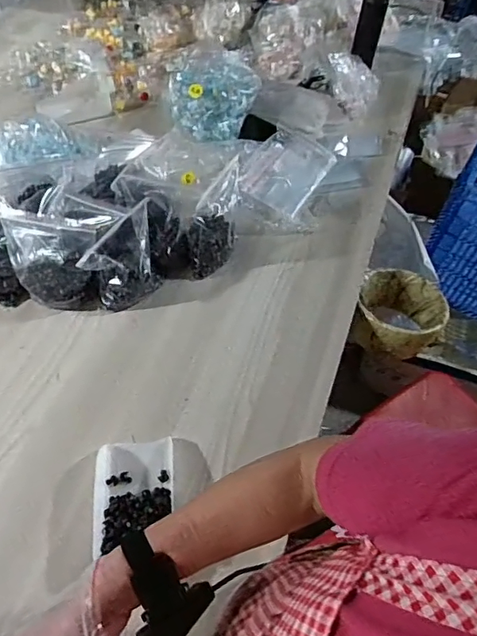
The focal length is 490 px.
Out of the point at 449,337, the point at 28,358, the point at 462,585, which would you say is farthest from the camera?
the point at 449,337

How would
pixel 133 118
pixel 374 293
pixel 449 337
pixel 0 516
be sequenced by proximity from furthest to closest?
pixel 449 337, pixel 133 118, pixel 374 293, pixel 0 516

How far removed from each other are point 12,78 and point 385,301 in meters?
1.038

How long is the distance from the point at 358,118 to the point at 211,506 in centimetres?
99.6

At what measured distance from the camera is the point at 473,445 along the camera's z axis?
26.0 cm

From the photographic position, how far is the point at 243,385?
797mm

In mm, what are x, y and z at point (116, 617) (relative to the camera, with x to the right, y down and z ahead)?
(-100, 244, 403)

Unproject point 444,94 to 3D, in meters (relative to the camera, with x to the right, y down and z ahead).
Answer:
(0.814, -0.883, 1.950)

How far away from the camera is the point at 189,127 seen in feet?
3.542

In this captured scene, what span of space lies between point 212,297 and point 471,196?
0.831 metres

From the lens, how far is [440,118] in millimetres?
1973

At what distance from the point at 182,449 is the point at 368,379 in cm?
96.7

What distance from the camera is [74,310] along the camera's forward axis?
865 millimetres

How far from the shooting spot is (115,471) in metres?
0.711

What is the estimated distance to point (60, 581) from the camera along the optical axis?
62.8 cm

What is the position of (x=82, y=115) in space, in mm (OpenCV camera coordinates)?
(-353, -457, 1116)

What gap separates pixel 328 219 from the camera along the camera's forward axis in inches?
39.40

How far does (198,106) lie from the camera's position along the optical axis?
105.2cm

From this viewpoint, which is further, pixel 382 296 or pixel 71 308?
pixel 382 296

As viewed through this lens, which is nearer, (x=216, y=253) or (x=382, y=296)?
(x=216, y=253)

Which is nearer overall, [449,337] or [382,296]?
[382,296]

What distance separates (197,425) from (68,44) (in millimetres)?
1034

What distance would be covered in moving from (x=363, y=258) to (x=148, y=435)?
0.523 metres
